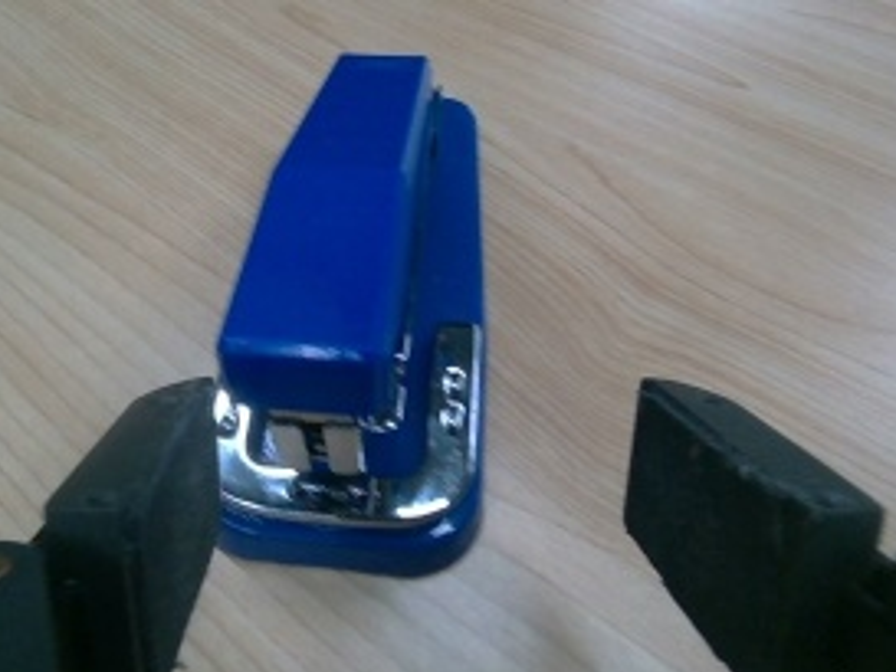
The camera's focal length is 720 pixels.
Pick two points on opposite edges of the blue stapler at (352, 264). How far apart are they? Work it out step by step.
Actual span ≈ 11.3 cm
Edge pixels: (344, 567), (359, 56)
Apparent span = √((359 - 344)² + (567 - 56)²) = 511 px
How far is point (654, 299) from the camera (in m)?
0.174
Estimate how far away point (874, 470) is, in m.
0.148
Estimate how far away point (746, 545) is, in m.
0.076
